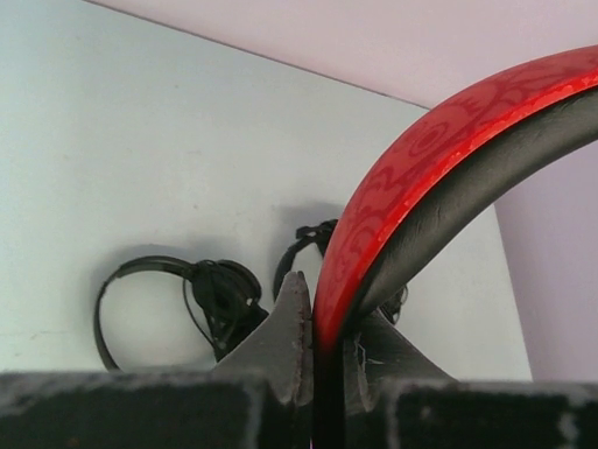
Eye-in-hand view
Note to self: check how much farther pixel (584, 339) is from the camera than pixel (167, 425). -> I'd say 30 in.
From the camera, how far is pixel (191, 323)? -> Looks like 22 in.
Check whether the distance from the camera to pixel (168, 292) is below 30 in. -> Yes.
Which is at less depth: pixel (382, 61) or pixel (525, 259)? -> Pixel (382, 61) is closer.
